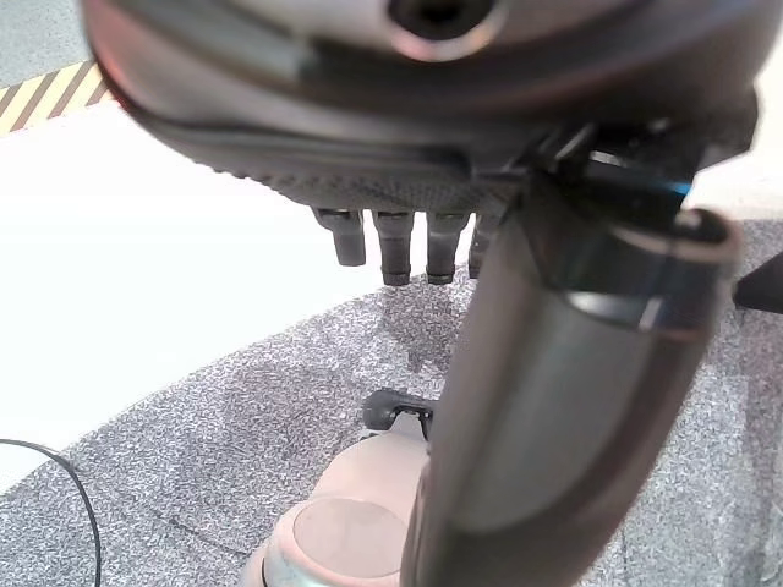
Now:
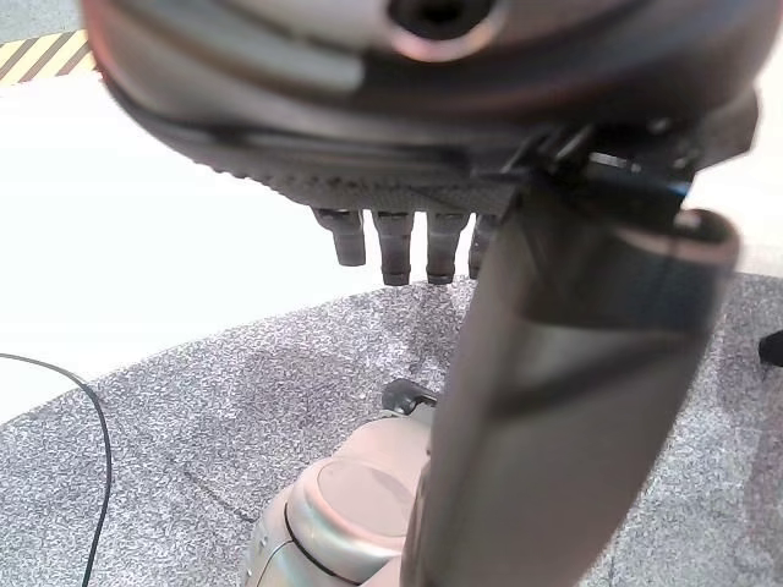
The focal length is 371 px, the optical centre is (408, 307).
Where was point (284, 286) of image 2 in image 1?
[243, 318]
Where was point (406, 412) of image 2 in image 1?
[386, 427]
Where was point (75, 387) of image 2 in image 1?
[47, 459]
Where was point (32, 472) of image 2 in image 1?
[20, 554]
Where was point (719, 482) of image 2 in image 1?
[715, 435]
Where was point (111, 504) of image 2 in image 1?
[106, 572]
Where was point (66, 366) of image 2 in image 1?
[34, 440]
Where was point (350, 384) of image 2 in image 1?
[328, 406]
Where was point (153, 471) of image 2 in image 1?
[142, 531]
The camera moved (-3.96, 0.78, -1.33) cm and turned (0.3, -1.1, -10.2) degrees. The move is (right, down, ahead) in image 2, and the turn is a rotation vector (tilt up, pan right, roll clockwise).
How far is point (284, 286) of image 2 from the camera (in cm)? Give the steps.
In image 1: (243, 318)
Lens distortion: small
Without the rotation = (243, 318) rotated by (-0.3, 1.1, 10.2) degrees = (252, 291)
Parallax in x = 252 - 284 = -32 px
Pixels from centre = 252 - 408 = -156 px
Depth = (focal length × move right - pixels from centre × move ahead) / parallax = (371 × (-3.96) - (-156) × (-1.33)) / (-32) = (-1469.16 - 207.48) / (-32) = -1676.64 / (-32) = 52.4 cm
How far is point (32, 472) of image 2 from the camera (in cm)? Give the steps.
In image 1: (20, 554)
Lens distortion: too large to triangulate
Depth ≈ 48.4 cm
